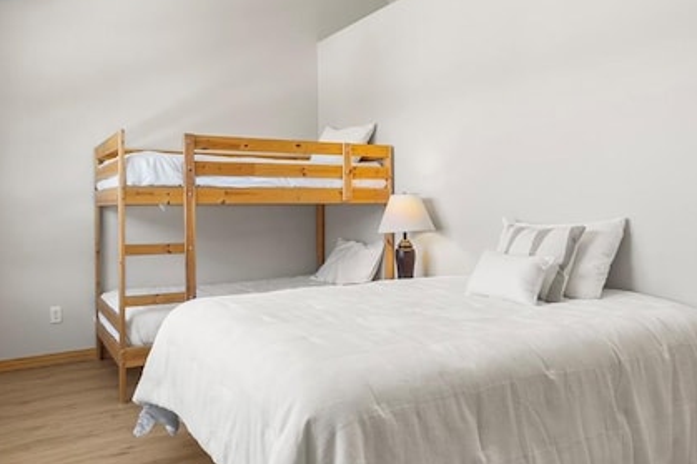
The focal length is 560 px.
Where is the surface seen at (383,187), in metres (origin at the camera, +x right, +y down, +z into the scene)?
(0.23, -0.32, 3.93)

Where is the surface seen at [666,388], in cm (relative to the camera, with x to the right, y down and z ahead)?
(101, 50, 196)

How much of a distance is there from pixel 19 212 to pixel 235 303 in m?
2.22

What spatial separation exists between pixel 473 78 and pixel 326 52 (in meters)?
1.71

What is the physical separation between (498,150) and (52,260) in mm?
2942

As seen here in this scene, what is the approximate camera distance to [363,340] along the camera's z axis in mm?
1718

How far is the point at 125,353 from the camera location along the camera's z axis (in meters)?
2.96

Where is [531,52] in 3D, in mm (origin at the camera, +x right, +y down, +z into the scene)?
(935, -933, 2981)

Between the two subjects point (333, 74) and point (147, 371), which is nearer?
point (147, 371)

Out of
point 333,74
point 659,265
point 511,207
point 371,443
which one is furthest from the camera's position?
point 333,74

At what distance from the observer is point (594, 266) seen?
251cm

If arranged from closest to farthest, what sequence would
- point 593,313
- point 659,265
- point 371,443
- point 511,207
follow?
1. point 371,443
2. point 593,313
3. point 659,265
4. point 511,207

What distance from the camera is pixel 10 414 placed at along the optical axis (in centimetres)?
276

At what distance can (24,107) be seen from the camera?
138 inches

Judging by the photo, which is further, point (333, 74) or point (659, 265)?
point (333, 74)

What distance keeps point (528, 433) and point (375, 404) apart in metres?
0.50

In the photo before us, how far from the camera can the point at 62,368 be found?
3.55 meters

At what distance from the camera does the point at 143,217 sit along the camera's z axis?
390 cm

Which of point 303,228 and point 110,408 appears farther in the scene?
point 303,228

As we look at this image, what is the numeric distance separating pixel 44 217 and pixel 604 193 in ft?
11.0

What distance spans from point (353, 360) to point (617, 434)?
0.87 meters

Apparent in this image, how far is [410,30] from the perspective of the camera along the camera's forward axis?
12.3ft

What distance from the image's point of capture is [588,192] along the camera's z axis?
2.77m
